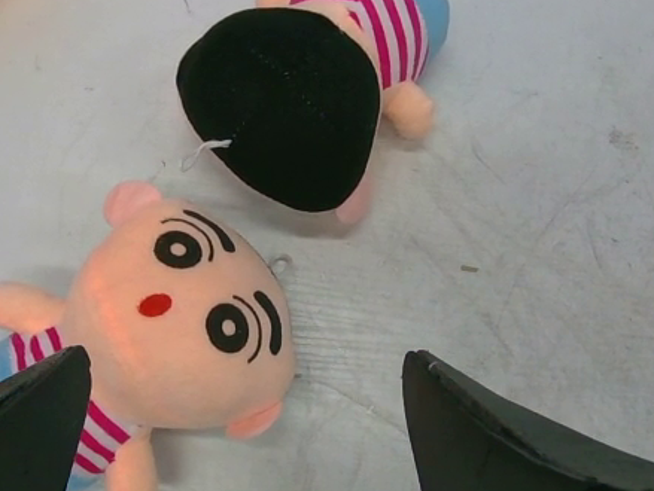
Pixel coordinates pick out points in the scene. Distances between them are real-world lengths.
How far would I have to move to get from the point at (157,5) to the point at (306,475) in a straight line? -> My estimate is 321 mm.
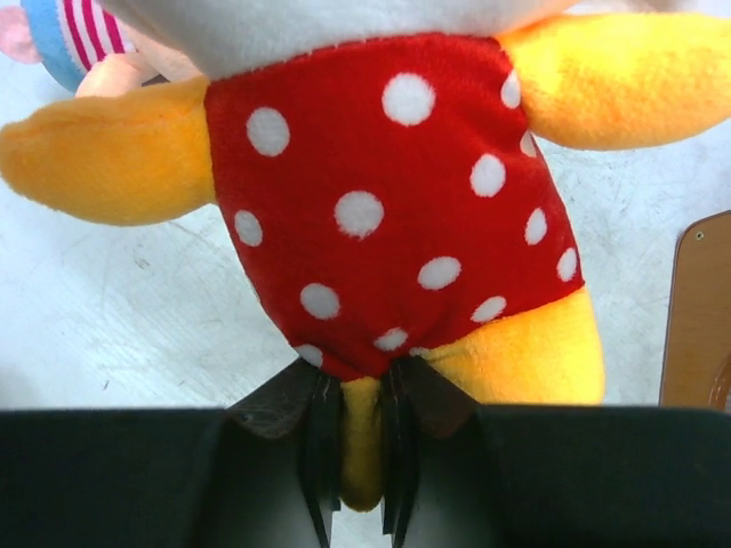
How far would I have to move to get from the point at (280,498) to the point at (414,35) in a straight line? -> My estimate is 75 mm.
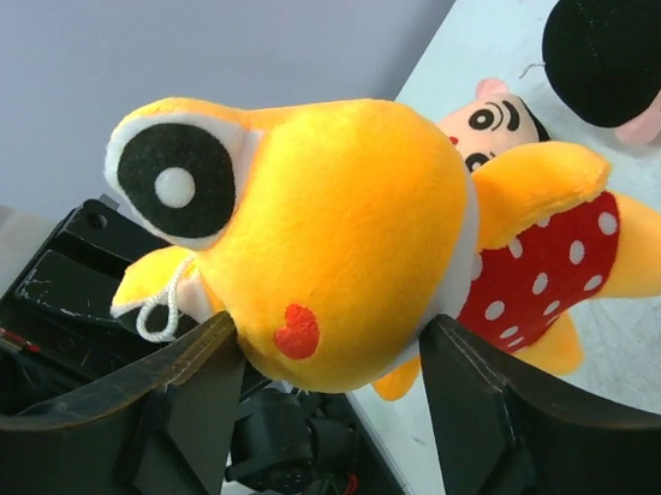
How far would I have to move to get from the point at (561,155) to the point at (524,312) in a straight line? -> My estimate is 60 mm.
